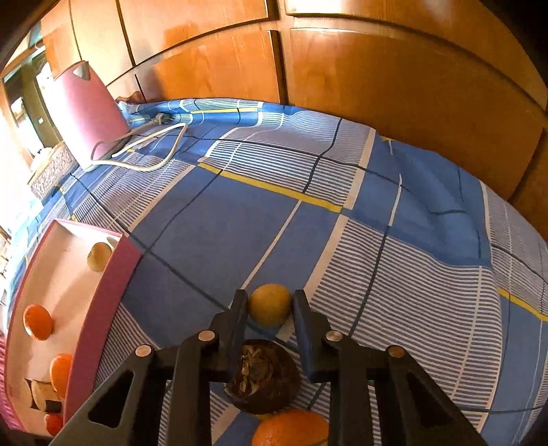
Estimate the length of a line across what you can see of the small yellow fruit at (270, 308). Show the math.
Real span ≈ 2.7 cm
Edges: (270, 283), (270, 328)
Span in the image = 328 - 283 = 45 px
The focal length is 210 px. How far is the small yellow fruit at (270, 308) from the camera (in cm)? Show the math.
Depth = focal length * real span / span in the image = 210 * 2.7 / 45 = 12.6 cm
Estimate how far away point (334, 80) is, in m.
0.203
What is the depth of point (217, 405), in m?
0.095
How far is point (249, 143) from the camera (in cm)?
22.1
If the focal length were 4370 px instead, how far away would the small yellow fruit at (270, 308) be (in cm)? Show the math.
Depth = focal length * real span / span in the image = 4370 * 2.7 / 45 = 262.2 cm
